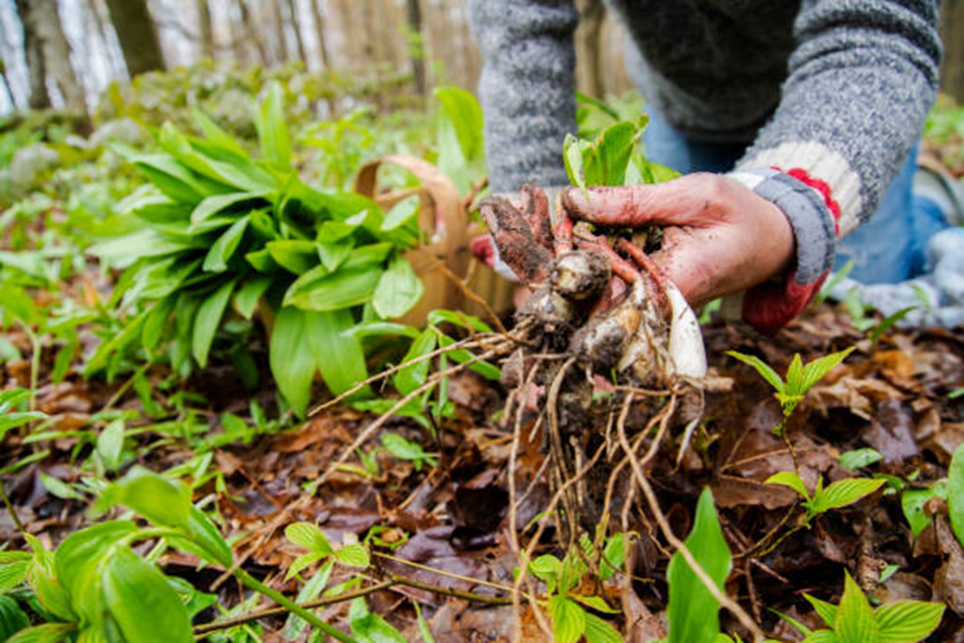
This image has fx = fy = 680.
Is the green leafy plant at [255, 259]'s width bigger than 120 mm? Yes.
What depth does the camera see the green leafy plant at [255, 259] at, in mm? 604
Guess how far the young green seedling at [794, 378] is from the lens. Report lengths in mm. 400
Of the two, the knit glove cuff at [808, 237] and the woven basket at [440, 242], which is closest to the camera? knit glove cuff
